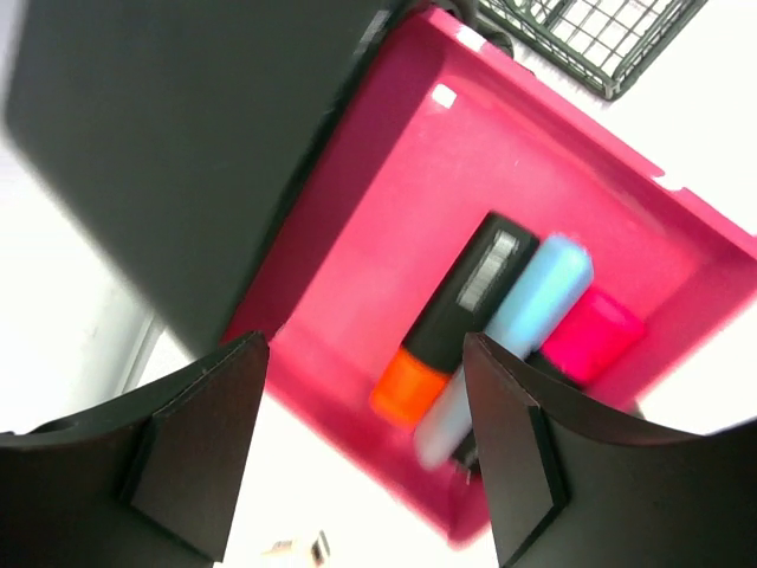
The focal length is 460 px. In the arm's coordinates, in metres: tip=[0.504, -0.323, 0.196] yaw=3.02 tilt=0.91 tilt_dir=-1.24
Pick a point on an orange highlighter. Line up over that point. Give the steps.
Orange highlighter: at (464, 302)
Going straight down, the gripper lands at: (430, 318)
Offset right in the image ~ 0.014 m
Offset up in the image ~ 0.008 m
Image right, in the arm's axes = (cos(yaw), sin(yaw)) = (cos(3.02), sin(3.02)) = (-0.993, 0.121)
Image up, in the arm's axes = (-sin(yaw), cos(yaw)) = (-0.121, -0.993)
Move = offset right * image right + offset up * image up = 0.014 * (-0.993, 0.121) + 0.008 * (-0.121, -0.993) = (-0.015, -0.006) m
New position = tip + move = (0.504, -0.323) + (-0.015, -0.006) = (0.489, -0.329) m
Distance to move = sqrt((-0.015)**2 + (-0.006)**2) = 0.016 m
Lined up before the move (within 0.02 m)? 0.016 < 0.02, so yes
